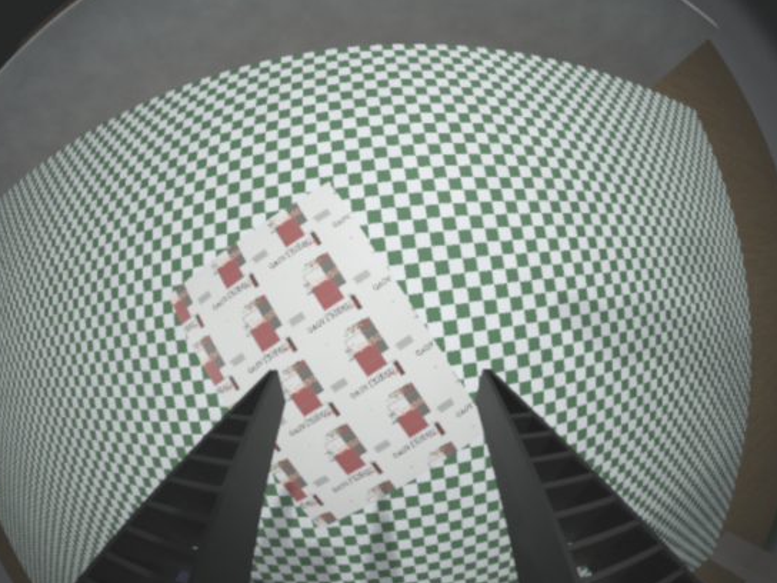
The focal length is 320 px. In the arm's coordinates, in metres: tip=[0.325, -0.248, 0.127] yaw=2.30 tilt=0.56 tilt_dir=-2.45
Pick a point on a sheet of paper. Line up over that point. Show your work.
Sheet of paper: at (327, 356)
Going straight down, the gripper lands at: (375, 351)
Offset right in the picture ≈ -0.045 m
Offset up in the picture ≈ -0.004 m
Picture right, in the arm's axes = (cos(yaw), sin(yaw)) = (cos(2.30), sin(2.30)) = (-0.666, 0.746)
Picture up, in the arm's axes = (-sin(yaw), cos(yaw)) = (-0.746, -0.666)
Move = offset right × picture right + offset up × picture up = -0.045 × (-0.666, 0.746) + (-0.004) × (-0.746, -0.666) = (0.033, -0.031) m
Goal = tip + move = (0.325, -0.248) + (0.033, -0.031) = (0.358, -0.279) m
Length of the move = √(0.033² + (-0.031)²) = 0.045 m
Lined up already (within 0.02 m)? 0.045 ≥ 0.02, so no
